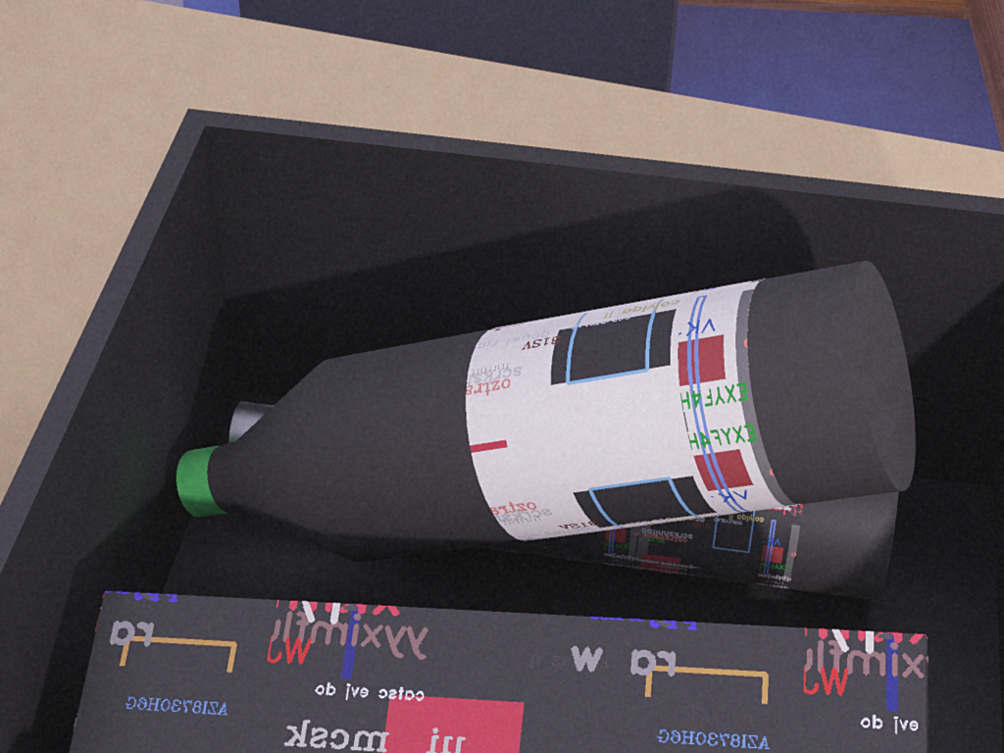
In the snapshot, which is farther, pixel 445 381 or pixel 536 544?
pixel 536 544

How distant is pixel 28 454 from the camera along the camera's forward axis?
0.68 m

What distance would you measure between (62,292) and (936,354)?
46.1 cm

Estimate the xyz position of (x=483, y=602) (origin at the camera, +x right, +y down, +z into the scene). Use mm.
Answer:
(-8, 103, 843)

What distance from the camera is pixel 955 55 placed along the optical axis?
243.7cm

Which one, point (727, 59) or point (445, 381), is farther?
point (727, 59)

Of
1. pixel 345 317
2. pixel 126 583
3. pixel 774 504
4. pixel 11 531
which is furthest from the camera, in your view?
pixel 345 317

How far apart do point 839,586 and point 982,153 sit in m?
0.38

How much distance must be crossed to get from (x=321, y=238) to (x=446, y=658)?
265 millimetres

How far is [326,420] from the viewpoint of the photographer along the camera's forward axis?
74.8 centimetres

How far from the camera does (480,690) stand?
65.0 centimetres

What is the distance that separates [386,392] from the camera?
29.16 inches

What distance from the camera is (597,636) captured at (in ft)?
2.15

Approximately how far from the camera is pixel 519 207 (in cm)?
82.4

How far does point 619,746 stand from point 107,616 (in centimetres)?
19.5

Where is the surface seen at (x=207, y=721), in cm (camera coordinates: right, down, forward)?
(-10.5, 12.3, 65.6)

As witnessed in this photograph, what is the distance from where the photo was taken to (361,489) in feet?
2.43
